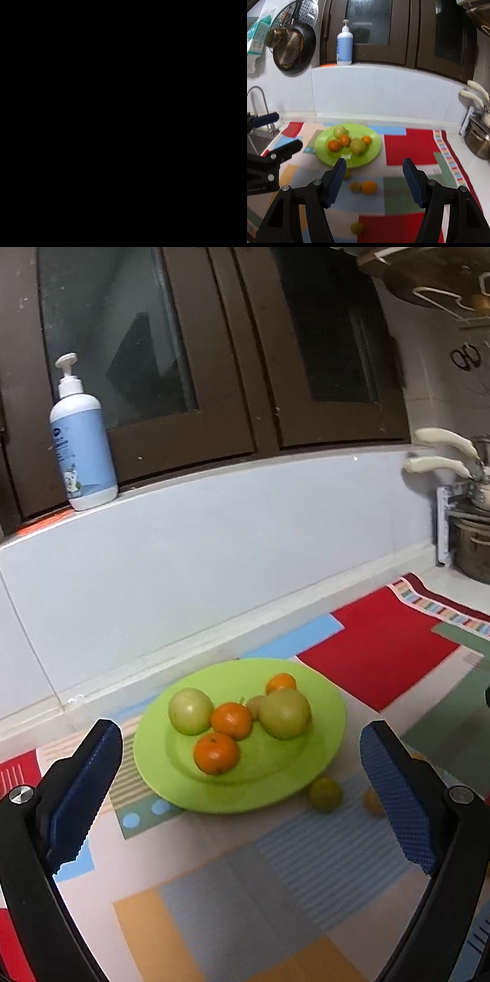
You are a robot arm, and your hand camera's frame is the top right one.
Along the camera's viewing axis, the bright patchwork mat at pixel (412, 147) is 378mm out.
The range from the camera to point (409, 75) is 378mm.
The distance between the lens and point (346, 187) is 246mm.
